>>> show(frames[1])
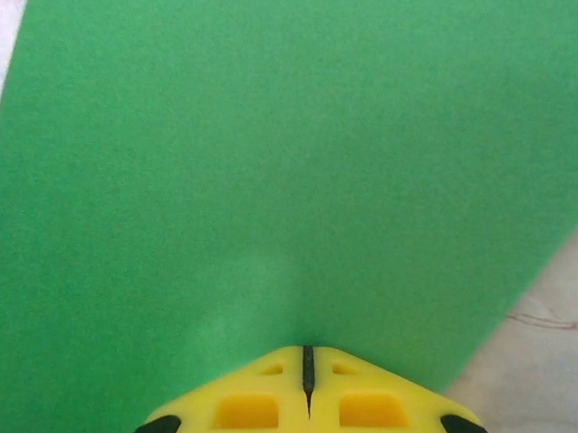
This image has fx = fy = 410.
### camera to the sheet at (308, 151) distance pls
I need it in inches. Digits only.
2.9

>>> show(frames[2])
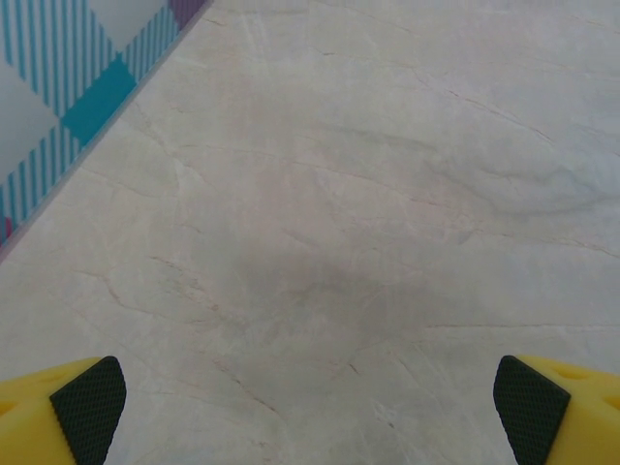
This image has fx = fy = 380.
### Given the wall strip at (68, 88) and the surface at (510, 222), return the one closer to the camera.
surface at (510, 222)

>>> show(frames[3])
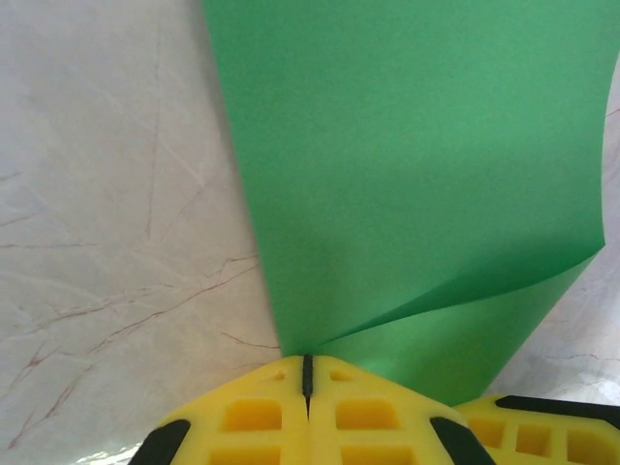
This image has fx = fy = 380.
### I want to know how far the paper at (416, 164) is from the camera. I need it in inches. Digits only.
3.3

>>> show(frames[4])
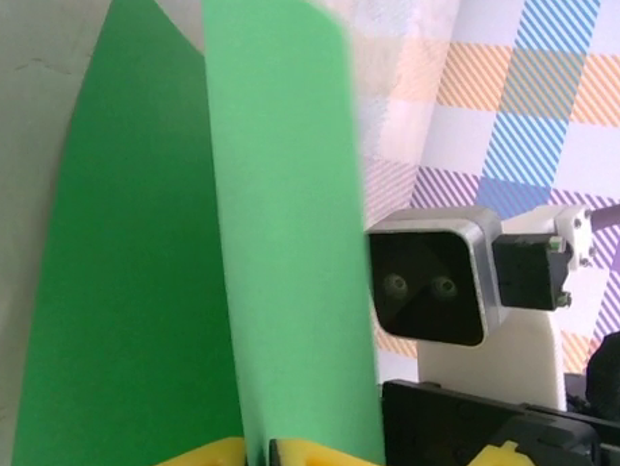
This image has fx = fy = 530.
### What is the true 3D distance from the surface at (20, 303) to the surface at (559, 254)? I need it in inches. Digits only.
6.1

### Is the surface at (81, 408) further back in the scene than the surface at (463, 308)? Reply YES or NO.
NO.

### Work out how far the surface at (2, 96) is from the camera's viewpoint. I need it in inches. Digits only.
4.1

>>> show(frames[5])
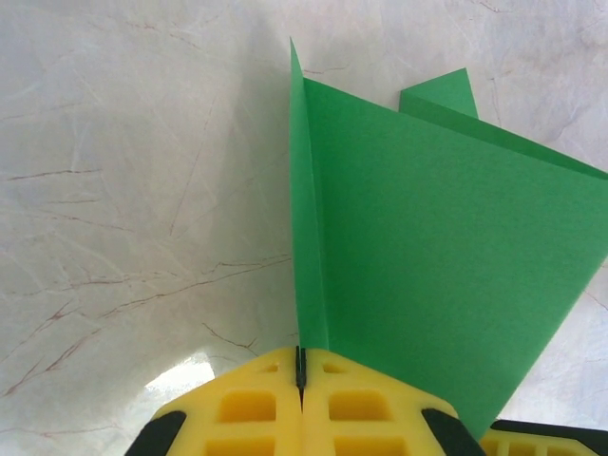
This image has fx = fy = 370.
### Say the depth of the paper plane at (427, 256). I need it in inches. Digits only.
3.9

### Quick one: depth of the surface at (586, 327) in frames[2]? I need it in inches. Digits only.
6.7

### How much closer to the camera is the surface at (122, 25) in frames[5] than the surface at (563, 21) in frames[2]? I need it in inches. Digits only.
7.3

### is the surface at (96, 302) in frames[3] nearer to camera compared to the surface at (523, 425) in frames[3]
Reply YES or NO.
YES.

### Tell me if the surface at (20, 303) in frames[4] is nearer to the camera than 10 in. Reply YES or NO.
YES.

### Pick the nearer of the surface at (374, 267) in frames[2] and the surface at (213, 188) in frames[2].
surface at (374, 267) in frames[2]

